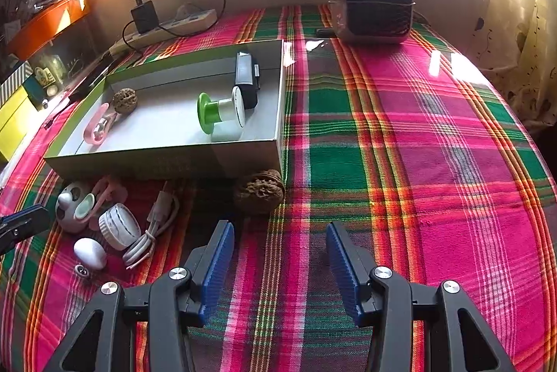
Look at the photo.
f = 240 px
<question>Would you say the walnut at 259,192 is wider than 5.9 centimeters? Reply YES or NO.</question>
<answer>NO</answer>
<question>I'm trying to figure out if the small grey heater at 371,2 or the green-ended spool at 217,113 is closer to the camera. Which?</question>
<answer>The green-ended spool</answer>
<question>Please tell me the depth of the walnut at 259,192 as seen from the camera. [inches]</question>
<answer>5.0 inches</answer>
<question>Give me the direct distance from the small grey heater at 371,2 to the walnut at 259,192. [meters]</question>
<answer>0.265 meters</answer>
